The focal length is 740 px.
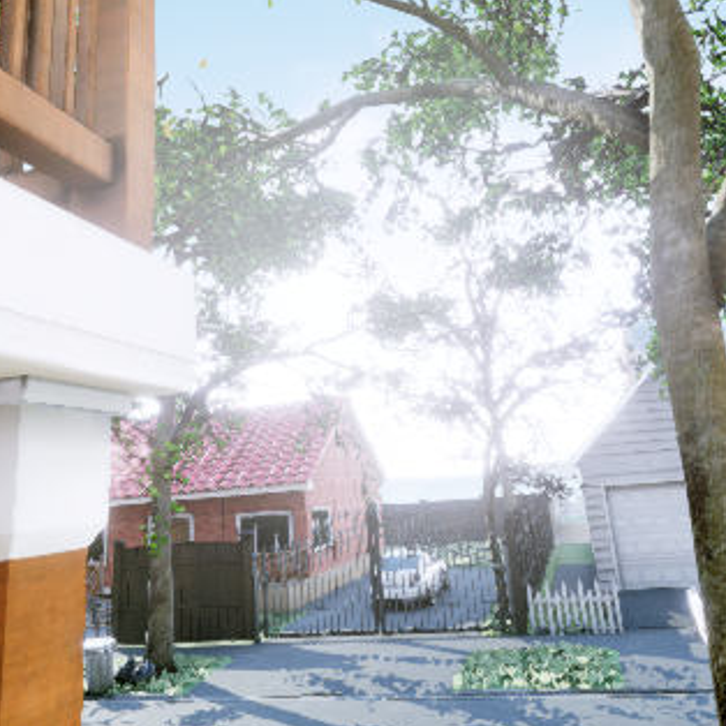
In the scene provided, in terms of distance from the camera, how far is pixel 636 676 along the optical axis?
46.8 feet

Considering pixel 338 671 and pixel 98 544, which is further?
pixel 98 544

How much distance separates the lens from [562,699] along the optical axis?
13.5 meters

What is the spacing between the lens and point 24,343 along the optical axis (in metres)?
0.86

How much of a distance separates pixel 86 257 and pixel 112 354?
0.46 feet

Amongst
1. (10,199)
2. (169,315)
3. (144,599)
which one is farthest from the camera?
(144,599)

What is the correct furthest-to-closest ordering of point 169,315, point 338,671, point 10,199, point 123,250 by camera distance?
1. point 338,671
2. point 169,315
3. point 123,250
4. point 10,199

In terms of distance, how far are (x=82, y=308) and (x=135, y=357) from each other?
14 centimetres

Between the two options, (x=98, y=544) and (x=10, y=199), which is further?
(x=98, y=544)

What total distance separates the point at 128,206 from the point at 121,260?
16 cm

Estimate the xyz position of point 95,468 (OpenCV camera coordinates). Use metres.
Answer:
(-0.40, 0.15, 1.14)

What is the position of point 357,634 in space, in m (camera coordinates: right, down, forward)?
(-0.15, 6.36, 19.13)

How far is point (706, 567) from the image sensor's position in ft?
17.7

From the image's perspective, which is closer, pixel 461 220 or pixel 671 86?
pixel 671 86

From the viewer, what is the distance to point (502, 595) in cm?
2008

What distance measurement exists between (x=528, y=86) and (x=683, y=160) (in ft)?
7.11

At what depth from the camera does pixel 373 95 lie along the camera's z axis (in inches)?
356

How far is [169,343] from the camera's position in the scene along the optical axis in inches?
46.3

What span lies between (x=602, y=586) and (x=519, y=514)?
2.78 meters

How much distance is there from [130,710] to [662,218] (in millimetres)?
13690

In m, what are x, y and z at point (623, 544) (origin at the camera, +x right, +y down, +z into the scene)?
(6.53, 4.34, 19.51)

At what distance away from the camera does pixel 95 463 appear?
3.73 ft

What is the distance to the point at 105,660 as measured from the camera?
16.5m
